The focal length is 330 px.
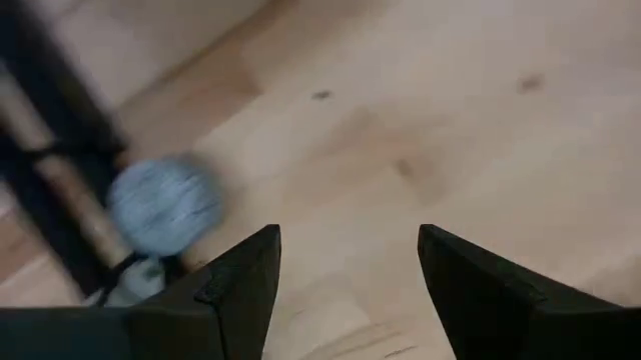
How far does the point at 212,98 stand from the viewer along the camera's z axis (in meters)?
0.23

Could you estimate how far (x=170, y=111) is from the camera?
0.23 metres

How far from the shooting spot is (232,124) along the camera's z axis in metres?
0.23

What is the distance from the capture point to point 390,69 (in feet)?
0.69

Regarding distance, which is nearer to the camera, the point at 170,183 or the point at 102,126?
the point at 170,183

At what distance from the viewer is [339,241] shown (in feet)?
0.76

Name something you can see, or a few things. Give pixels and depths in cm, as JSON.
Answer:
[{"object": "small pale bowl", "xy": [163, 203], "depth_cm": 19.6}]

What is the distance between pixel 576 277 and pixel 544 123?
0.353 ft

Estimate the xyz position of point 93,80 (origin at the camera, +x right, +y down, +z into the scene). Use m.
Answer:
(-0.166, -0.074, 0.232)

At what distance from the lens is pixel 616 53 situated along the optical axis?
7.79 inches

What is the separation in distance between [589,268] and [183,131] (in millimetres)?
295

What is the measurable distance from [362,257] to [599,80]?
189mm

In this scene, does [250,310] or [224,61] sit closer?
[250,310]

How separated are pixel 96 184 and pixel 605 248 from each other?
35.1cm

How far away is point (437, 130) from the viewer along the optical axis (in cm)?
21.4

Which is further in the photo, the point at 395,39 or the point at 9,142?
the point at 9,142

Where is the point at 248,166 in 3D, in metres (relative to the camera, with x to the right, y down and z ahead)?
(-0.052, -0.012, 0.230)

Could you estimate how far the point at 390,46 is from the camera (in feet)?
0.69
